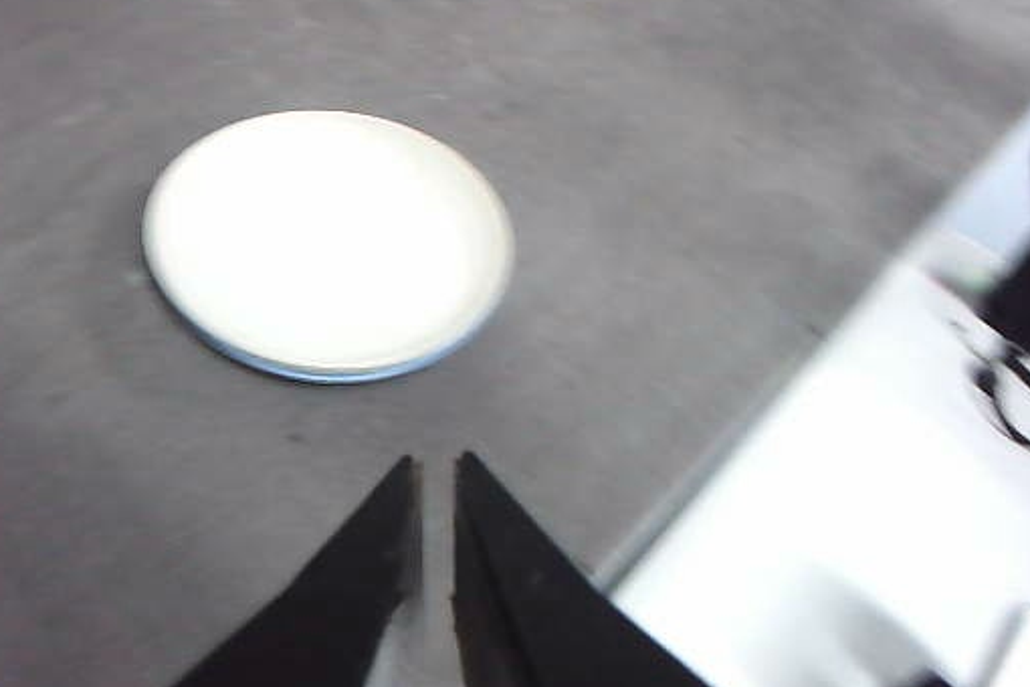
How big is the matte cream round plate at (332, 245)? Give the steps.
Physical size ≈ 21.4 cm
Edge pixels: (144, 246), (511, 246)
Size in pixels = 511 - 144 = 367 px
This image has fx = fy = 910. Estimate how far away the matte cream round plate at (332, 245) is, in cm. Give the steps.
Distance from the camera = focal length × physical size / size in pixels = 910 × 21.4 / 367 = 53.1 cm
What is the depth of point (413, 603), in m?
0.107
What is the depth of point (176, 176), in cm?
54.7
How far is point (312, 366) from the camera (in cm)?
49.0
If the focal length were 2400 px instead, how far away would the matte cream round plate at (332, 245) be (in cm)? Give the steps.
Distance from the camera = focal length × physical size / size in pixels = 2400 × 21.4 / 367 = 139.9 cm
